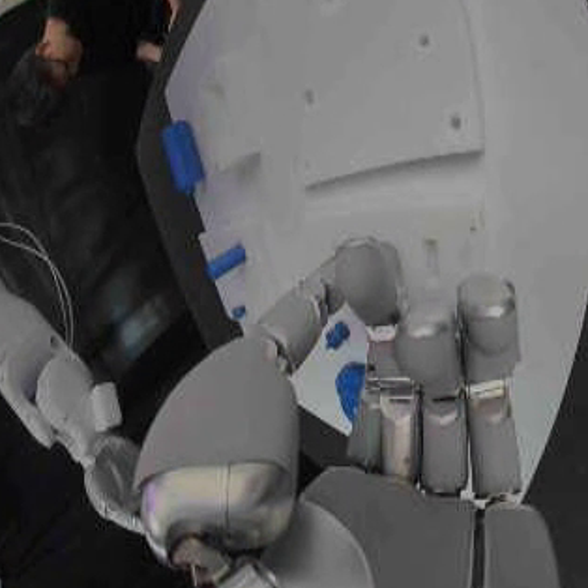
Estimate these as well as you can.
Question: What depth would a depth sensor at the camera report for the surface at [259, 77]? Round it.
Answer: Approximately 16 centimeters

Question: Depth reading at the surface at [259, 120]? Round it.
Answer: Approximately 18 centimeters

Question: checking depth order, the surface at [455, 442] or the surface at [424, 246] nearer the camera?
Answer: The surface at [455, 442]

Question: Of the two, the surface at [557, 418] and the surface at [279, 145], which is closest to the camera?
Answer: The surface at [557, 418]

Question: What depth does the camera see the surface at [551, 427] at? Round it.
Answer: Approximately 9 centimeters

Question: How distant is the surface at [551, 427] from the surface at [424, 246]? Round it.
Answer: Approximately 12 centimeters

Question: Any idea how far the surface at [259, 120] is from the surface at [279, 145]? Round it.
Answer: Approximately 3 centimeters

